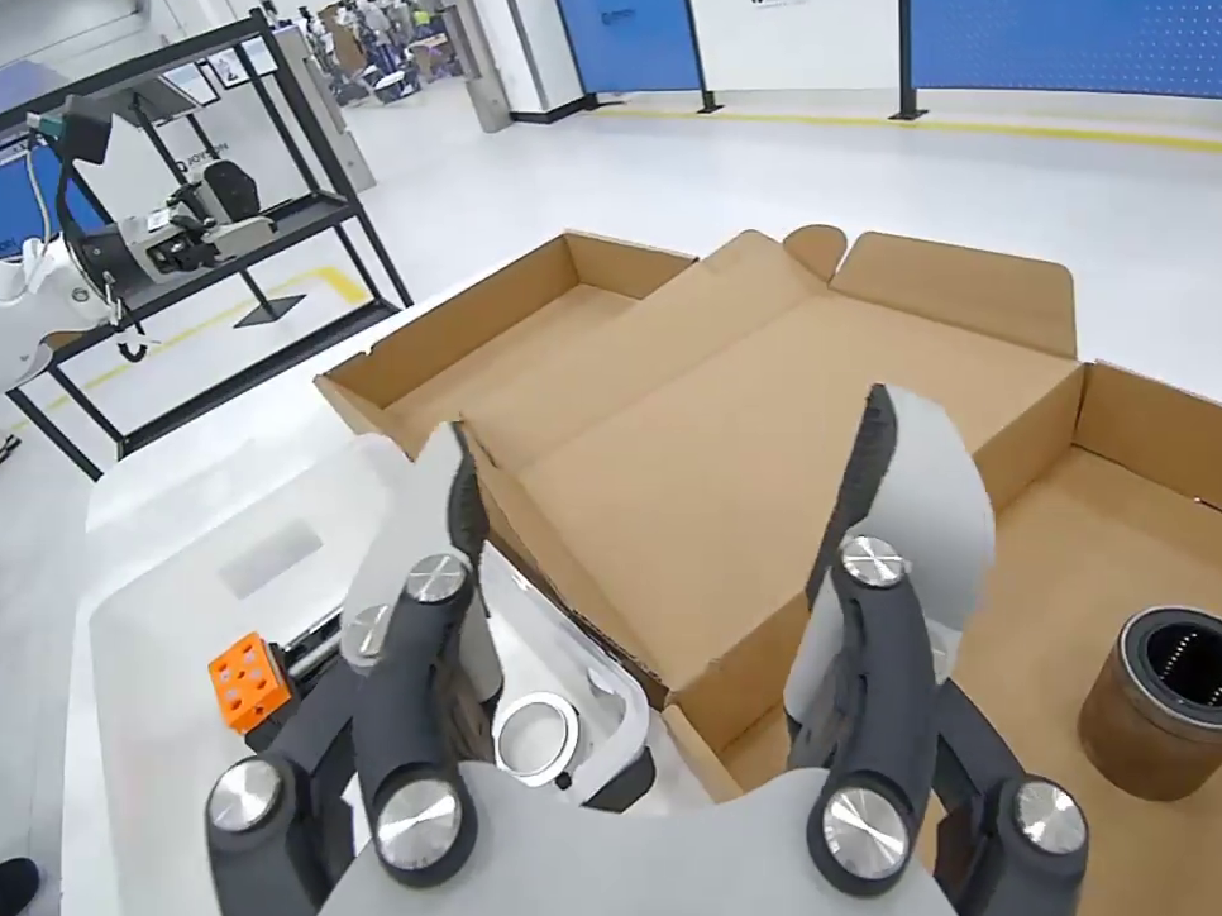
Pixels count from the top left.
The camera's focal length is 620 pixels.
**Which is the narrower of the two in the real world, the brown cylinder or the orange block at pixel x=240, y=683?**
orange block

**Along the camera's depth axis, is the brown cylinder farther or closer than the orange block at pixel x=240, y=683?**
closer

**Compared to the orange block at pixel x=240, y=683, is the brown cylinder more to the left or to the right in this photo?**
right

